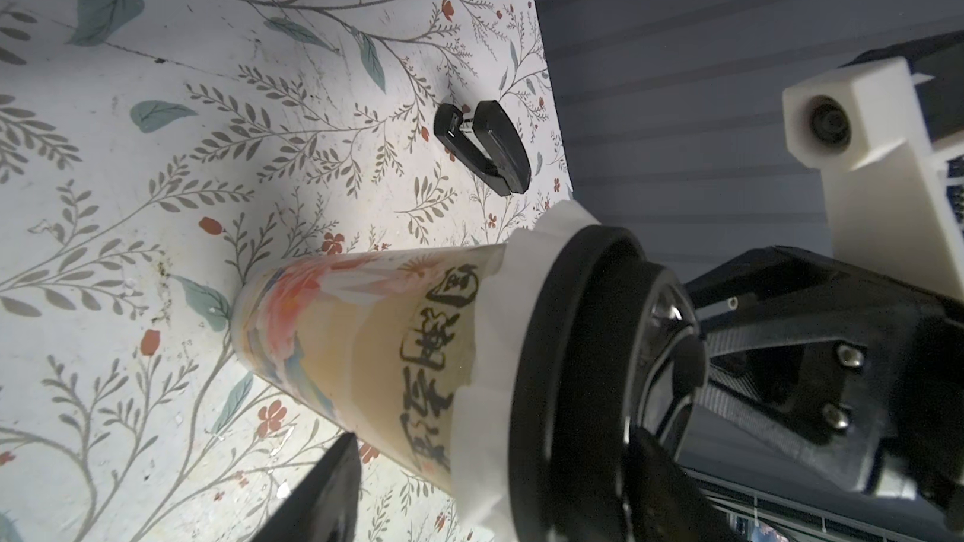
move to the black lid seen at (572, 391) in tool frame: 0.02 m to the right / 0.02 m up / 0.00 m back.
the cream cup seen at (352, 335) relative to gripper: 0.04 m to the left / 0.00 m up / 0.03 m forward.
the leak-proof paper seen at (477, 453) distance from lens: 0.08 m.
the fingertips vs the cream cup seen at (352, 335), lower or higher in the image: Lower.
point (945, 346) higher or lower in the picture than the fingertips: Higher.
